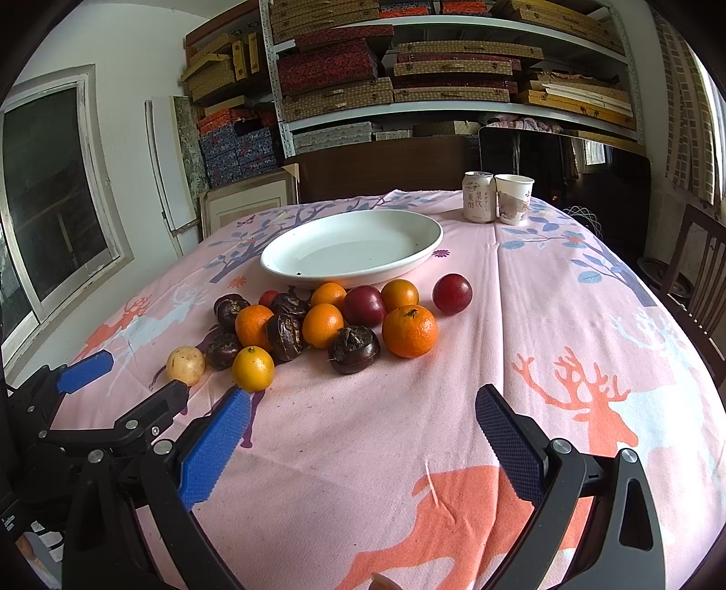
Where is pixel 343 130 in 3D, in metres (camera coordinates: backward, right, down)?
(-1.146, -0.104, -0.865)

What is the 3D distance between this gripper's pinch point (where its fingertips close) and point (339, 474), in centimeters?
6.7

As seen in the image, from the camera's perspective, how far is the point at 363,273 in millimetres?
279

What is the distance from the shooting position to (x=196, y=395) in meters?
0.218

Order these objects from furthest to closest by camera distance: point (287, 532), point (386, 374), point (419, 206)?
1. point (419, 206)
2. point (386, 374)
3. point (287, 532)

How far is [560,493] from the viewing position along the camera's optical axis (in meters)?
0.044

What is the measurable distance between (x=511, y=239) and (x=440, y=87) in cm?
102.3

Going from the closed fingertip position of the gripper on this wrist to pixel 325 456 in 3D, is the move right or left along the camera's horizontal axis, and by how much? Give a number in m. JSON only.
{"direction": "left", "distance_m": 0.026}

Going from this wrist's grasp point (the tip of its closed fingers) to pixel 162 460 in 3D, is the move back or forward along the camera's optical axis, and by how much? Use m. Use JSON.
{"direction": "back", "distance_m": 0.075}

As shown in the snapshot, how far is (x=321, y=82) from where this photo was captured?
35.97 inches

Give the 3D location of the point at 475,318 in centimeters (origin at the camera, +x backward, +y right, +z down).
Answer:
(-25.0, 10.4, 0.9)

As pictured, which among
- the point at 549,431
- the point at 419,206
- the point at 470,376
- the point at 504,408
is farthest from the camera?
the point at 419,206

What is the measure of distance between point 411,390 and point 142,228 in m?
1.539

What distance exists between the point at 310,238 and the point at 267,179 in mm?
1027

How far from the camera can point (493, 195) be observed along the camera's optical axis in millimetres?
437

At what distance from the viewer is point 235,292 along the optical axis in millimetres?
372

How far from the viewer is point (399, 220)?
17.83 inches

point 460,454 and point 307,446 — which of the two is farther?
point 307,446

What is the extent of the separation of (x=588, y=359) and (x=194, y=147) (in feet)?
6.342

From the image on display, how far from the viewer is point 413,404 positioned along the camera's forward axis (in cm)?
18.5

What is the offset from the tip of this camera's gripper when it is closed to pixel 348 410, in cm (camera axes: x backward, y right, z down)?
(-6.3, -1.3, 3.6)

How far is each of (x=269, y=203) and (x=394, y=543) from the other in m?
1.446

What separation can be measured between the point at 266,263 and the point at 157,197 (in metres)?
1.353

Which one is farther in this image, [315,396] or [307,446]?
[315,396]

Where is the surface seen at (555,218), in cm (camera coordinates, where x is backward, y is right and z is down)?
(-42.7, 36.8, -17.7)

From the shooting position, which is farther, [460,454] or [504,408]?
[460,454]

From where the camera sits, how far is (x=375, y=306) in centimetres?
25.0
